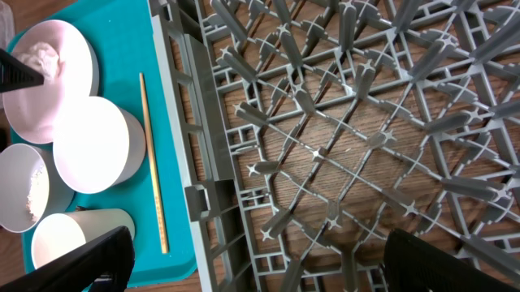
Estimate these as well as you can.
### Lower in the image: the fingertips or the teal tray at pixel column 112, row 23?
The fingertips

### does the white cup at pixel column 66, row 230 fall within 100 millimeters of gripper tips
No

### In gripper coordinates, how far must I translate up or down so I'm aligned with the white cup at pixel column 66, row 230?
Down by 128 millimeters

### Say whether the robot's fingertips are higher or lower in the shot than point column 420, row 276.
Higher

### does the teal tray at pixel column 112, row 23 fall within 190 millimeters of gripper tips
No

